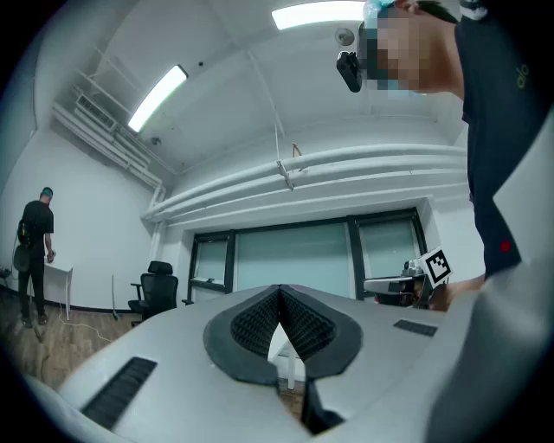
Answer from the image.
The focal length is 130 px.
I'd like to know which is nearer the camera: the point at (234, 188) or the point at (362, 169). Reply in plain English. Pretty sure it's the point at (362, 169).
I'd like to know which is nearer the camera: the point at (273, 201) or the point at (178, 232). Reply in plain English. Pretty sure it's the point at (273, 201).
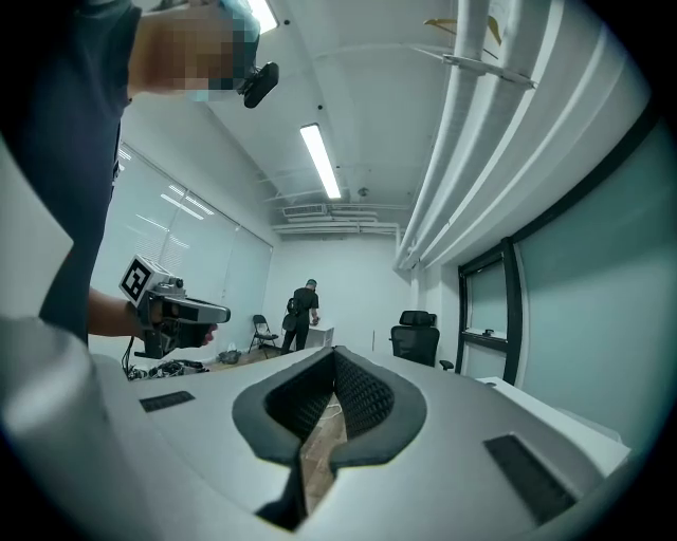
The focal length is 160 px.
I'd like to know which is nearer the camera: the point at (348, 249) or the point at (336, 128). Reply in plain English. Pretty sure it's the point at (336, 128).
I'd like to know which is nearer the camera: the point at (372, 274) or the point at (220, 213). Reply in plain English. Pretty sure it's the point at (220, 213).
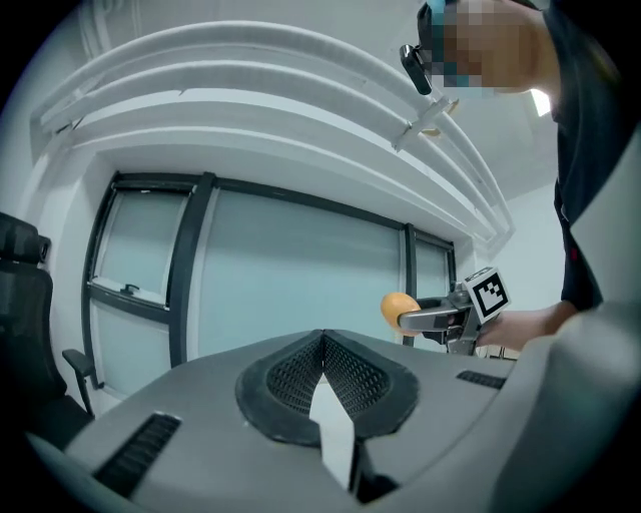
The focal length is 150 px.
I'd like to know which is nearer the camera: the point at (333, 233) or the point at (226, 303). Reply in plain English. Pretty sure it's the point at (226, 303).
